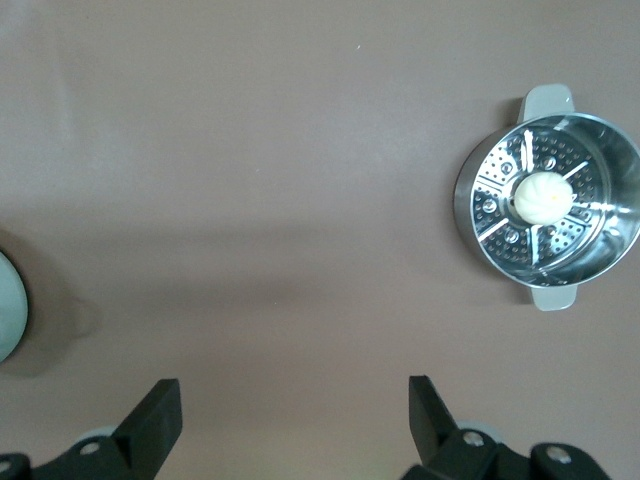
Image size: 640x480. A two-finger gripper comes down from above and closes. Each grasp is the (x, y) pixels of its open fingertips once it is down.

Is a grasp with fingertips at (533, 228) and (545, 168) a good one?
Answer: Yes

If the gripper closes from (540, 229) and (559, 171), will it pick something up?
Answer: Yes

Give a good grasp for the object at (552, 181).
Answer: [[534, 228], [544, 168]]

